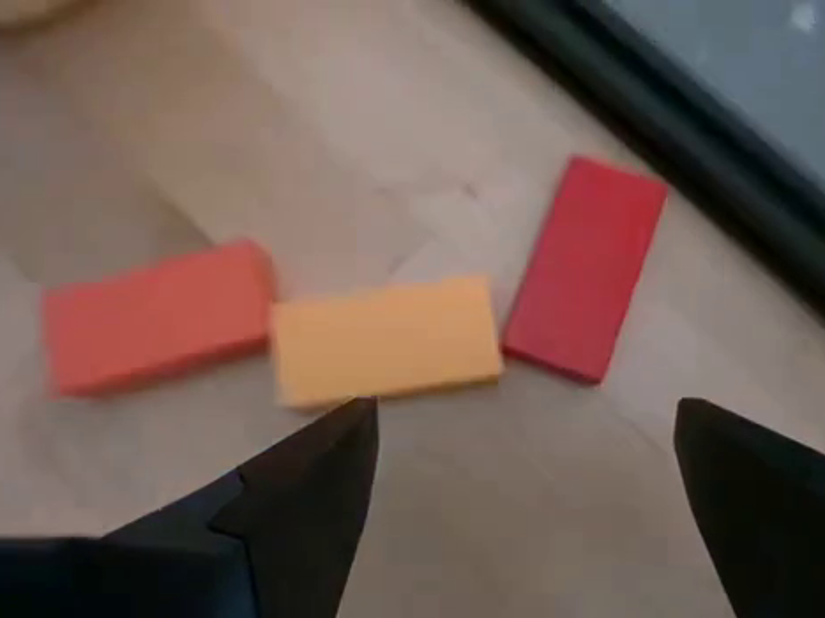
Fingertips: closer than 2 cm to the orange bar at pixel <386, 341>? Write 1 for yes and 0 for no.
0
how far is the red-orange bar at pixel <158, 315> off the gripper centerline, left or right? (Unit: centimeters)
Should be 9.6 cm left.
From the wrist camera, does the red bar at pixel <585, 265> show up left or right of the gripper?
It's right for the red bar at pixel <585, 265>.
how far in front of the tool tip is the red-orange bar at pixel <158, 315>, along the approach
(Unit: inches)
The red-orange bar at pixel <158, 315> is 2.0 in ahead.
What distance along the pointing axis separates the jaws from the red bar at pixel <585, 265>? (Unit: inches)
That'd be 2.2 in.
